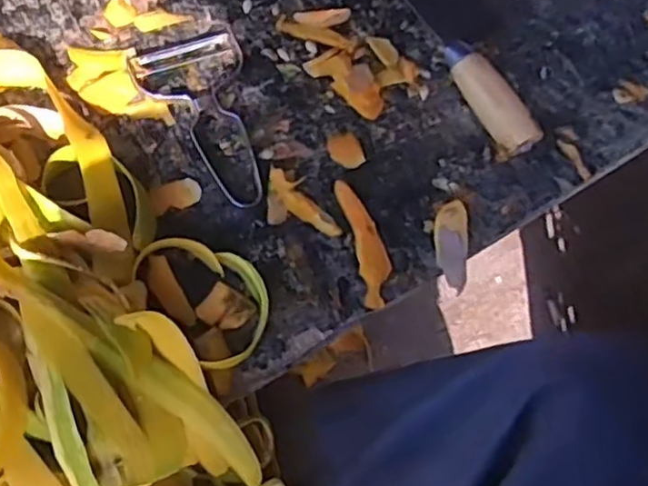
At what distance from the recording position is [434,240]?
0.534m

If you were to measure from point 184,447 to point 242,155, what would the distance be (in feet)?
0.716

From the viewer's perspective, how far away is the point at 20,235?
396mm

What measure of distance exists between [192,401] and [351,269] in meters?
0.152

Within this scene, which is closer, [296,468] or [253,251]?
[253,251]

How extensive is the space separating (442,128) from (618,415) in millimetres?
281

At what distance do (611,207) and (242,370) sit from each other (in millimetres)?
660

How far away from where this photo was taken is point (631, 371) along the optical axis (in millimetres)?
363

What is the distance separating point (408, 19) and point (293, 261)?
0.247 m

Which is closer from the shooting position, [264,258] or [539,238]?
[264,258]

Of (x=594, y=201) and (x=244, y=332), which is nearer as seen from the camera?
(x=244, y=332)

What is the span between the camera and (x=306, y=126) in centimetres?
54.3

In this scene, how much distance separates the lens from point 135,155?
1.650 ft

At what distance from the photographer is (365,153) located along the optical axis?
21.40 inches

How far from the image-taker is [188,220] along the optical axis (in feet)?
1.617

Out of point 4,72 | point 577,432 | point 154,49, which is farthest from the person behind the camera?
point 154,49

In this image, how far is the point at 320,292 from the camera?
0.496 metres

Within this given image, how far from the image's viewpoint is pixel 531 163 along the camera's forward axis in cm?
58.2

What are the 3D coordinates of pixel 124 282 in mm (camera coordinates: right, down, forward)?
(-136, 27, 443)

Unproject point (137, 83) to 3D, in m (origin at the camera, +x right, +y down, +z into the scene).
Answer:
(-0.149, -0.128, 0.516)

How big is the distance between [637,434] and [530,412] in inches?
1.86

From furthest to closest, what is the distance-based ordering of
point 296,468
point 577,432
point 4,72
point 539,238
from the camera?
point 539,238 > point 296,468 > point 4,72 > point 577,432

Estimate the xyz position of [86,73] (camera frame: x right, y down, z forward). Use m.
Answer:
(-0.191, -0.137, 0.513)
